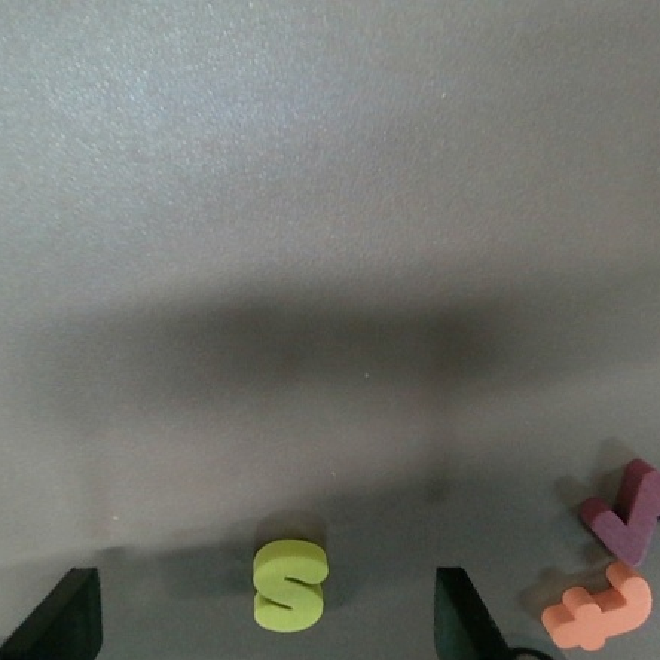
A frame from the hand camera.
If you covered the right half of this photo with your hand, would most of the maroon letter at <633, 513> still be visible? No.
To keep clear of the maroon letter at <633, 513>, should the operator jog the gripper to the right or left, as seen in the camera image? Left.
